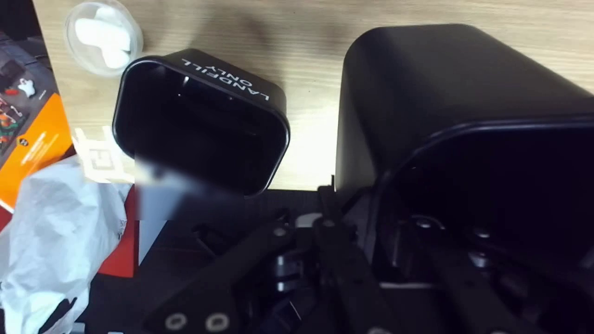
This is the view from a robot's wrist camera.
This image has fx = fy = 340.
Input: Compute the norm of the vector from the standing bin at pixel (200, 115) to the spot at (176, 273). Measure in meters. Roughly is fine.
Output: 1.38 m
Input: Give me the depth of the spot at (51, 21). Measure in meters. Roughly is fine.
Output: 0.49 m
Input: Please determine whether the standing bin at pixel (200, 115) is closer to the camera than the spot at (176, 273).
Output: Yes
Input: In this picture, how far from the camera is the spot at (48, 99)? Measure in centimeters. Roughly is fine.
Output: 69 cm
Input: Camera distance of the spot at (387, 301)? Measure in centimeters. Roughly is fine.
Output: 8 cm
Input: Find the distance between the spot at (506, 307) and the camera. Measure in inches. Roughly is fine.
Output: 3 in
